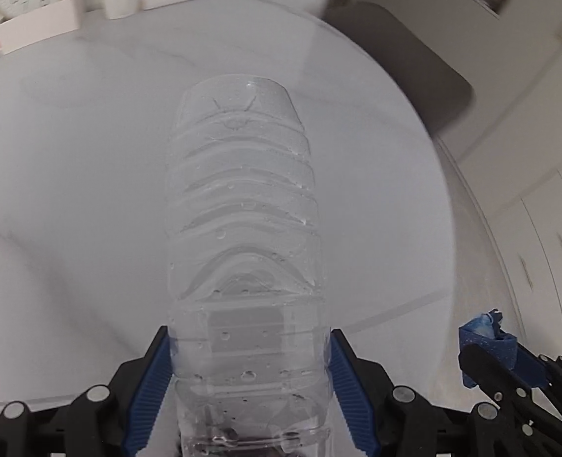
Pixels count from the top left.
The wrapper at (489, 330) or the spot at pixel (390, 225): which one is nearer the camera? the wrapper at (489, 330)
